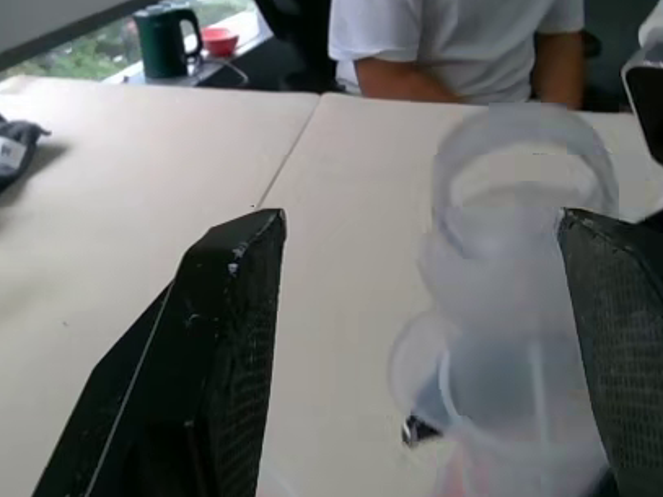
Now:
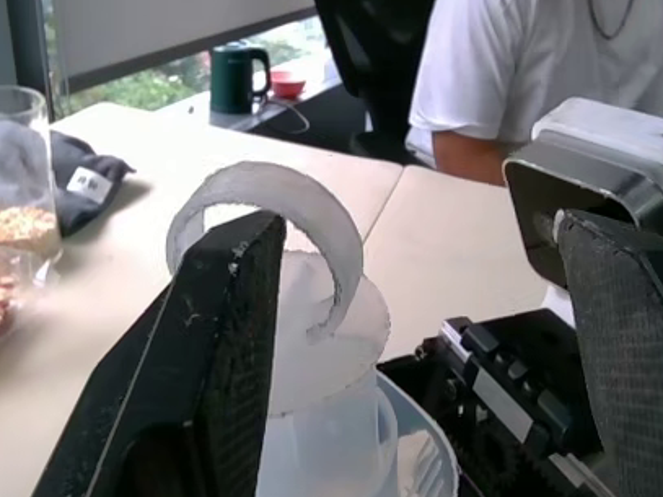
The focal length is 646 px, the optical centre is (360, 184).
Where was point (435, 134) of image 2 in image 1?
[357, 63]
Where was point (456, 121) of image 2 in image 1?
[374, 47]
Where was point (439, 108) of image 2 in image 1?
[355, 37]
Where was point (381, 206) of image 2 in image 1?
[298, 134]
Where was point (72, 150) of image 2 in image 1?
out of view
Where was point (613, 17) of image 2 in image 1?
out of view
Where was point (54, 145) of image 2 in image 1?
out of view
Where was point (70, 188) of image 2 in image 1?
out of view
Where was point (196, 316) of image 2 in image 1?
on the gripper
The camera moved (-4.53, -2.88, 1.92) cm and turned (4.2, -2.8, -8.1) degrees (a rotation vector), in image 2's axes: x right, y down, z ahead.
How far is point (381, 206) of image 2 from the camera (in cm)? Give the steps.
In image 1: (298, 134)
Lens distortion: small
With the camera's turn undone = (298, 134) rotated by (-4.2, 2.8, 8.1) degrees = (334, 175)
Shift in x = 334 - 381 = -47 px
Pixels from centre = 334 - 360 = -26 px
Depth = (focal length * move right - pixels from centre * move ahead) / shift = (646 * (-4.53) - (-26) * 1.92) / (-47) = (-2926.38 - (-49.92)) / (-47) = -2876.46 / (-47) = 61.2 cm
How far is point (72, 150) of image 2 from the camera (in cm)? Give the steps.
In image 1: out of view, so can't triangulate
Depth ~ 54.8 cm
